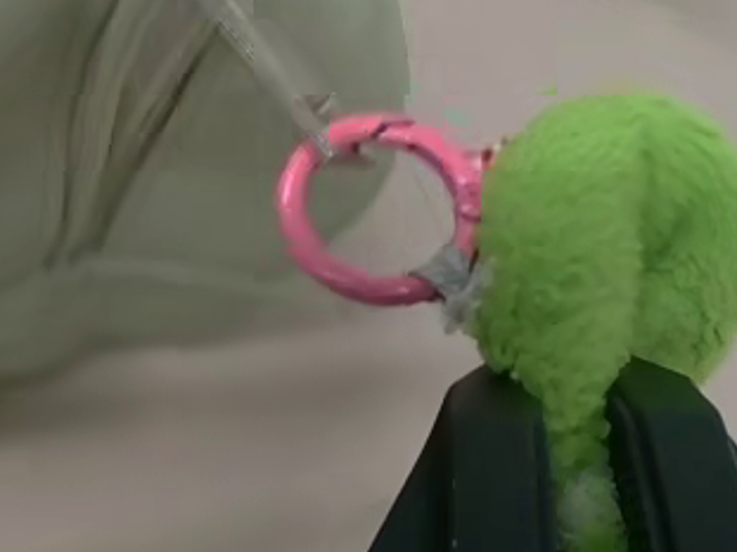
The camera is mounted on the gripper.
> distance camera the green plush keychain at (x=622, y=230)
0.083 m
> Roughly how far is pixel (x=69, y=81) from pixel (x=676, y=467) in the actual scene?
0.098 m
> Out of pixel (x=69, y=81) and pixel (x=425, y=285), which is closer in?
pixel (x=425, y=285)
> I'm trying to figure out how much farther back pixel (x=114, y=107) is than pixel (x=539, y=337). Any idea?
0.054 m
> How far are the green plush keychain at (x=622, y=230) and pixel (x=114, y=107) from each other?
0.083 m
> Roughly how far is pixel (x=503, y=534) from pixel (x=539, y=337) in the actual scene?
0.022 m
